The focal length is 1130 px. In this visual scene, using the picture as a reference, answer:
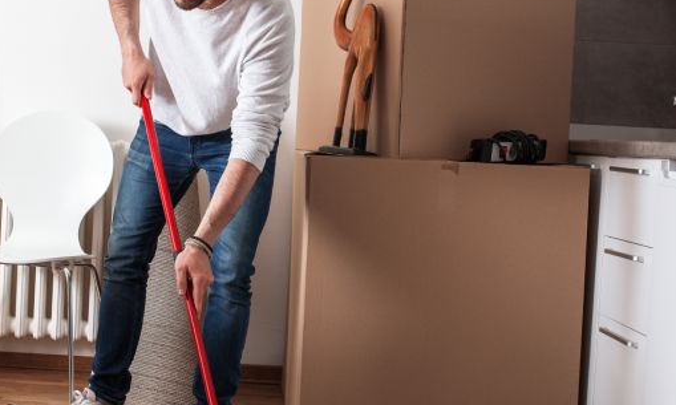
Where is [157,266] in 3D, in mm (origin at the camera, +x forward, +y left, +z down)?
(3053, 493, 175)

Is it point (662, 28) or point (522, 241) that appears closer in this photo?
point (522, 241)

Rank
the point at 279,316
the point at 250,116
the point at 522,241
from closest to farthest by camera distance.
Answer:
1. the point at 250,116
2. the point at 522,241
3. the point at 279,316

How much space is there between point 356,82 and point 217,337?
752 mm

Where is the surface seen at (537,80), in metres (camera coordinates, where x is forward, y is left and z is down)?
(2.89, -0.49, -0.31)

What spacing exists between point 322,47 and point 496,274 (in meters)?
0.79

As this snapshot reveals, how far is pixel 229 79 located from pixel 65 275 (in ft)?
3.64

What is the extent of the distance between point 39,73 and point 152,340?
96 cm

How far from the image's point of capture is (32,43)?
11.1 ft

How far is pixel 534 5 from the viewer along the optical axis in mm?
2868

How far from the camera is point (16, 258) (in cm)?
288

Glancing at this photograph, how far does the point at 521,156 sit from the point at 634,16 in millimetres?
967

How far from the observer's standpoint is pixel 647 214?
2.49m

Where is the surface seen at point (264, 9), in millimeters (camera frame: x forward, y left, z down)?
(2414, 157, -414)

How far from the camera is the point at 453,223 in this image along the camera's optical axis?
109 inches

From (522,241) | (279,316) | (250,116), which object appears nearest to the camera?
(250,116)

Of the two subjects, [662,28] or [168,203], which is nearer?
[168,203]

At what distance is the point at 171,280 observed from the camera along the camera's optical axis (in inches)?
120

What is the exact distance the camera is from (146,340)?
2990 millimetres

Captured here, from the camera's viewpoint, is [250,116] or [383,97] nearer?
[250,116]

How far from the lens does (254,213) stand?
2569 mm

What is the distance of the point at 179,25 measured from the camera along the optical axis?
2.47 m

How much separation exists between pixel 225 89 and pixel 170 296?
769mm
